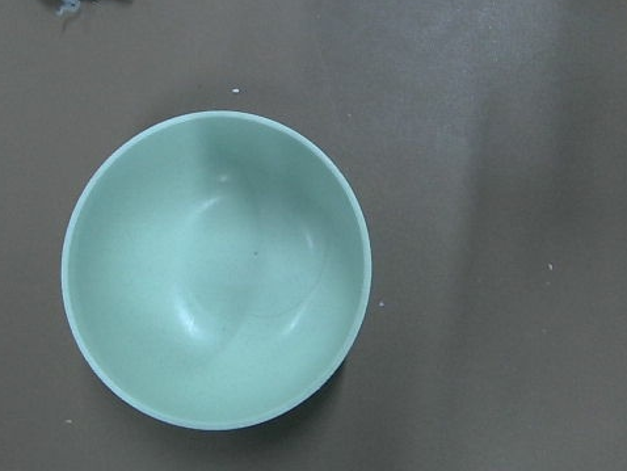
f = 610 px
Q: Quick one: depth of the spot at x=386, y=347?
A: 30.0 centimetres
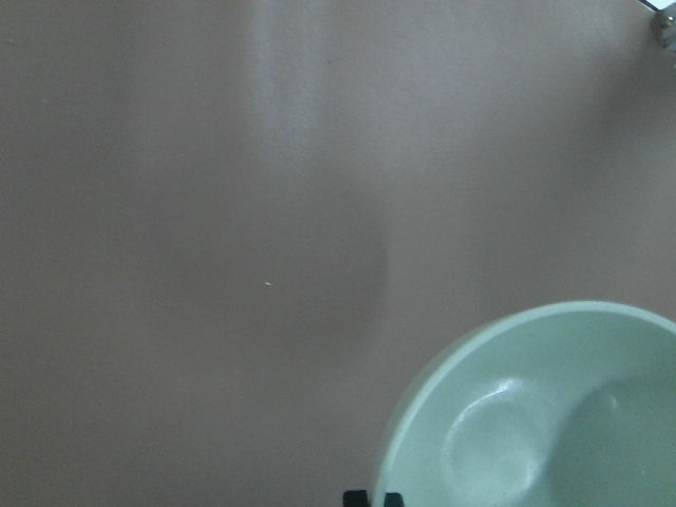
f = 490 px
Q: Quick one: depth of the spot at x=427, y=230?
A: 31.1 centimetres
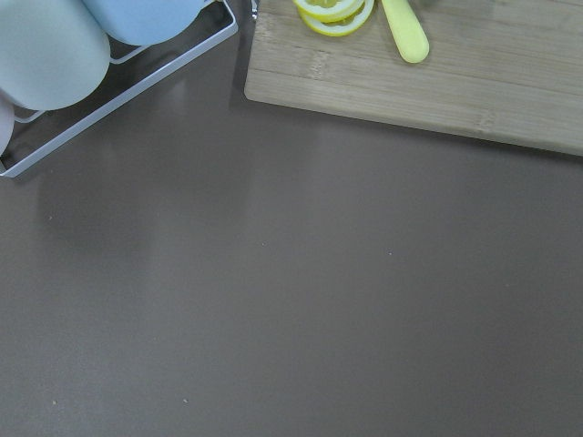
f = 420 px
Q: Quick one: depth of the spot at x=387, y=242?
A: 34.1 centimetres
